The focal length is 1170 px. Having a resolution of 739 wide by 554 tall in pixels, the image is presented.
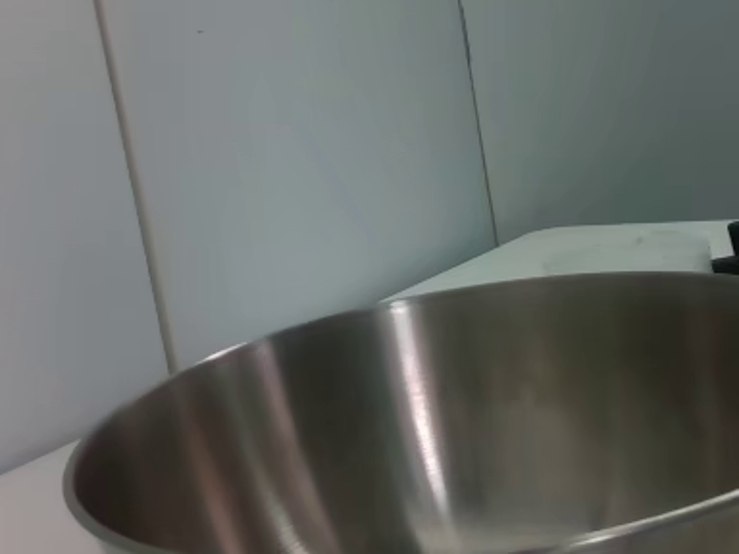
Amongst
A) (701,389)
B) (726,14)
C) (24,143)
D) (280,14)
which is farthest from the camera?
(726,14)

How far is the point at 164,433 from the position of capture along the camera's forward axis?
356 millimetres

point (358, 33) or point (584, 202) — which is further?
point (584, 202)

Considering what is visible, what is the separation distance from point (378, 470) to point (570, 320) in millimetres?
86

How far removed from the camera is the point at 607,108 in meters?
1.110

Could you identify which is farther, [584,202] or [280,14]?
[584,202]

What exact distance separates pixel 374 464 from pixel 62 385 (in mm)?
300

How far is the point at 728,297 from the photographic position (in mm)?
379

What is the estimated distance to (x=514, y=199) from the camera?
3.301 feet

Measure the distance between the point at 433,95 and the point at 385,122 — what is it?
0.069 m

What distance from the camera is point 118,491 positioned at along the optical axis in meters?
0.324

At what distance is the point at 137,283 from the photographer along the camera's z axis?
2.279 feet

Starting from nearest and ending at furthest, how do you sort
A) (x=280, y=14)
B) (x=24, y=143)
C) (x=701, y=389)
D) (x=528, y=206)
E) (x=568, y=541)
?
(x=568, y=541), (x=701, y=389), (x=24, y=143), (x=280, y=14), (x=528, y=206)

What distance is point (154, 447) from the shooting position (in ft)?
1.148

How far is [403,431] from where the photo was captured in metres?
0.414

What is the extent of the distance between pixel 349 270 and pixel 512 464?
1.446 ft

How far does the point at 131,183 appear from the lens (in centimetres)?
69.3

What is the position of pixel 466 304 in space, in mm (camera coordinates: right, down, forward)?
(35, 10, 427)

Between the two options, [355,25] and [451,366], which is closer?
[451,366]

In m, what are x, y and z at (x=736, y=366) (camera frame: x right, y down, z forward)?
(0.117, 0.028, 0.373)

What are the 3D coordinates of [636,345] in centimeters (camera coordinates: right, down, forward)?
(9.2, 2.4, 40.4)

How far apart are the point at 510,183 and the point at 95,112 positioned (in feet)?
1.415
